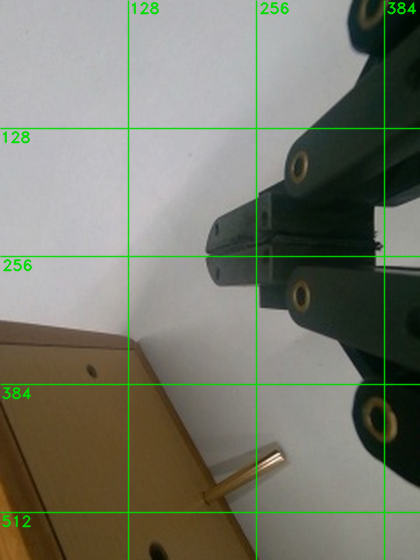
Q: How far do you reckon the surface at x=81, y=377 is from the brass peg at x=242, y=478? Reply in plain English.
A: Just about 83 mm.
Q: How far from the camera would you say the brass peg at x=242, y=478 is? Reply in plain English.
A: The camera is 164 mm from the brass peg at x=242, y=478.
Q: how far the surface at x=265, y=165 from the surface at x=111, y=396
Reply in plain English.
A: ~116 mm
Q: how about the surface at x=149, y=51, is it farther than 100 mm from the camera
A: Yes.
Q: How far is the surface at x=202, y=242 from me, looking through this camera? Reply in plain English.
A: Approximately 183 mm.
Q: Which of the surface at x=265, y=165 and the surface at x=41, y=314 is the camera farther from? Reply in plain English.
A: The surface at x=41, y=314 is farther.
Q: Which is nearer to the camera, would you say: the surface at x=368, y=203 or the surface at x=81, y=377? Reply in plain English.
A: The closer one is the surface at x=368, y=203.
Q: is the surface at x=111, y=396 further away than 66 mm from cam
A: Yes.
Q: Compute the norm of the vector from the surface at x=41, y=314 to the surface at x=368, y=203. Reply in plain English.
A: I get 234 mm.
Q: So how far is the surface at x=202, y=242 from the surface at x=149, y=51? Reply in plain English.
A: That's roughly 103 mm.
